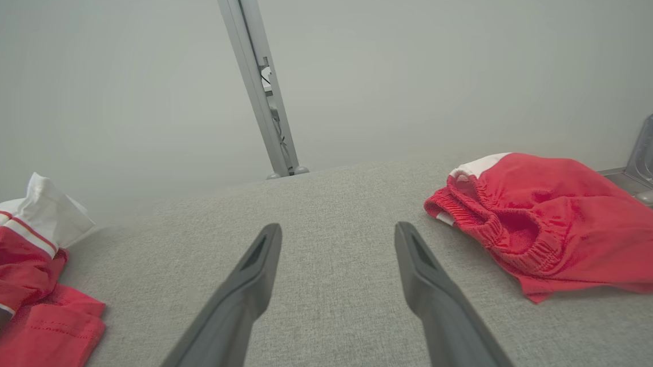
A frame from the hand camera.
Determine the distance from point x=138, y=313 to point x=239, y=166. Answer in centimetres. 52.5
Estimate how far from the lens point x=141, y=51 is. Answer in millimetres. 591
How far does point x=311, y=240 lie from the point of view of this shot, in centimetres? 26.7
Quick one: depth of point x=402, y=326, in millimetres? 177
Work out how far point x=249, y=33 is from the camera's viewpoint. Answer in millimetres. 599
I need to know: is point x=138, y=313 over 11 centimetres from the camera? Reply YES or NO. YES
